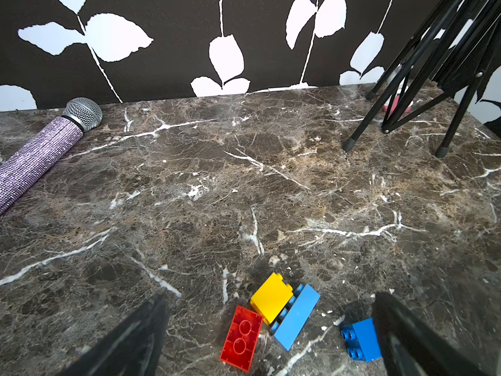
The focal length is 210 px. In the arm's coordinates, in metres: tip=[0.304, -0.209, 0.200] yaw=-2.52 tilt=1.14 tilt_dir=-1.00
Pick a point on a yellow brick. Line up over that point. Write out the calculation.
Yellow brick: pixel (271, 296)
Where the gripper would land: (250, 335)
Error right in the picture ≈ 0.020 m
Error up in the picture ≈ 0.033 m
Picture right, in the arm's axes = (cos(yaw), sin(yaw)) = (cos(-2.52), sin(-2.52)) = (-0.813, -0.582)
Picture up, in the arm's axes = (-sin(yaw), cos(yaw)) = (0.582, -0.813)
Move = error right × picture right + error up × picture up = 0.020 × (-0.813, -0.582) + 0.033 × (0.582, -0.813) = (0.003, -0.038) m
Goal = tip + move = (0.304, -0.209) + (0.003, -0.038) = (0.307, -0.247) m
Length of the move = √(0.003² + (-0.038)²) = 0.038 m
Lined up already (within 0.02 m)? 0.038 ≥ 0.02, so no
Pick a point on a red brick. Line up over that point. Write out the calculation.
Red brick: pixel (242, 338)
Where the gripper would land: (250, 335)
Error right in the picture ≈ -0.009 m
Error up in the picture ≈ -0.002 m
Picture right, in the arm's axes = (cos(yaw), sin(yaw)) = (cos(-2.52), sin(-2.52)) = (-0.813, -0.582)
Picture up, in the arm's axes = (-sin(yaw), cos(yaw)) = (0.582, -0.813)
Move = error right × picture right + error up × picture up = -0.009 × (-0.813, -0.582) + (-0.002) × (0.582, -0.813) = (0.006, 0.007) m
Goal = tip + move = (0.304, -0.209) + (0.006, 0.007) = (0.310, -0.202) m
Length of the move = √(0.006² + 0.007²) = 0.009 m
Lined up already (within 0.02 m)? 0.009 < 0.02, so yes
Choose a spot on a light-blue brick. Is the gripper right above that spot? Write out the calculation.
Light-blue brick: pixel (296, 316)
Where the gripper would land: (250, 335)
Error right in the picture ≈ 0.048 m
Error up in the picture ≈ 0.016 m
Picture right, in the arm's axes = (cos(yaw), sin(yaw)) = (cos(-2.52), sin(-2.52)) = (-0.813, -0.582)
Picture up, in the arm's axes = (-sin(yaw), cos(yaw)) = (0.582, -0.813)
Move = error right × picture right + error up × picture up = 0.048 × (-0.813, -0.582) + 0.016 × (0.582, -0.813) = (-0.030, -0.041) m
Goal = tip + move = (0.304, -0.209) + (-0.030, -0.041) = (0.274, -0.250) m
Length of the move = √((-0.030)² + (-0.041)²) = 0.051 m
Lined up (within 0.02 m)? 0.051 ≥ 0.02, so no
